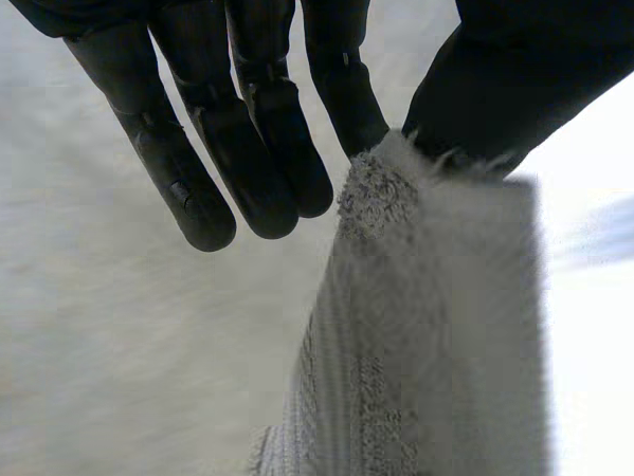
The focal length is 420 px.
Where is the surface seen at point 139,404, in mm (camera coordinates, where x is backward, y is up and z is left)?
(-539, -219, 233)

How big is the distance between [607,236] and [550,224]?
0.104 m

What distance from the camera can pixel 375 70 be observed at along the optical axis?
0.829 meters

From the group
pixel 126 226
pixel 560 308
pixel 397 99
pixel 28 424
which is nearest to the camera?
pixel 560 308

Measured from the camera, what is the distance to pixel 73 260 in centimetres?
55.7

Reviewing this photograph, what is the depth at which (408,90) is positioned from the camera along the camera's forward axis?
84.5 centimetres

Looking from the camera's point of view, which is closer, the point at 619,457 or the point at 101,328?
the point at 619,457

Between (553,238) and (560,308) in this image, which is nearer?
(560,308)

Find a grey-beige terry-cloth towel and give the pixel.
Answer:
[434,334]

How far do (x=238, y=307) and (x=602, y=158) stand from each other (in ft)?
1.773

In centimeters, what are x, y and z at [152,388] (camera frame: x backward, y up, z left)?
(-54.9, -20.1, 21.9)

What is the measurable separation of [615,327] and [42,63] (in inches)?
30.86

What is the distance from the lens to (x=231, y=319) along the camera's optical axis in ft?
1.996

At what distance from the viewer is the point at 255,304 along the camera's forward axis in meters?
0.627

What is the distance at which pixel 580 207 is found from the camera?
20.16 inches

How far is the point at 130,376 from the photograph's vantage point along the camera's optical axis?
545 millimetres

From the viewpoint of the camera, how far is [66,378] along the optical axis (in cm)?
51.9

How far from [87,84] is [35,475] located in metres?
0.533
